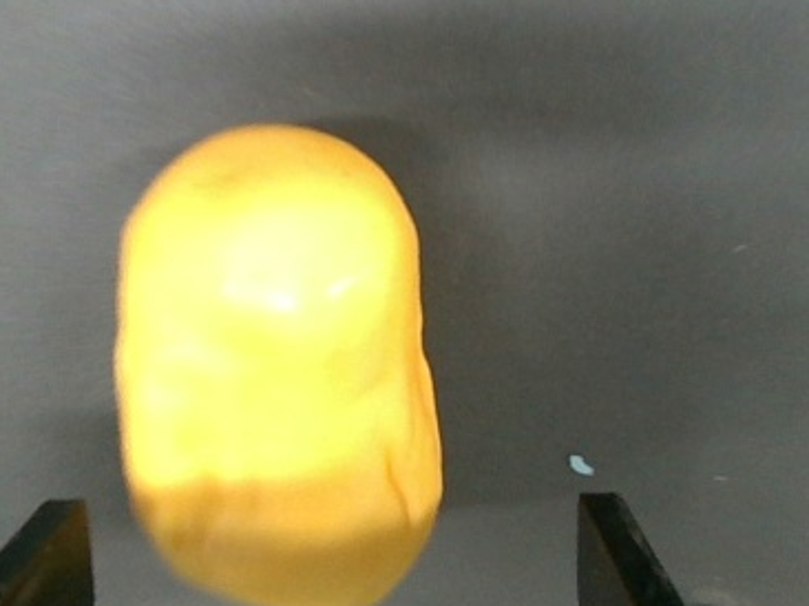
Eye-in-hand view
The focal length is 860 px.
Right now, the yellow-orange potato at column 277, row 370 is 5.1 cm from the gripper tips.
